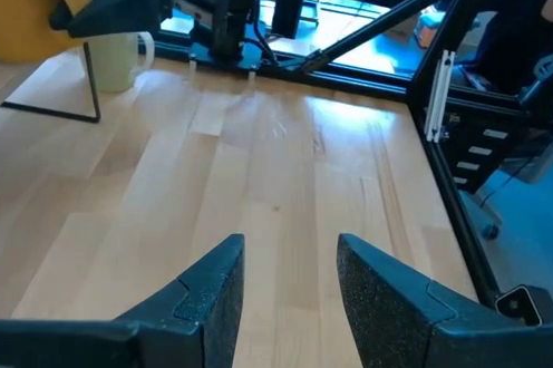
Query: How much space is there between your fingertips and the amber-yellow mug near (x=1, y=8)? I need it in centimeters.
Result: 30.8 centimeters.
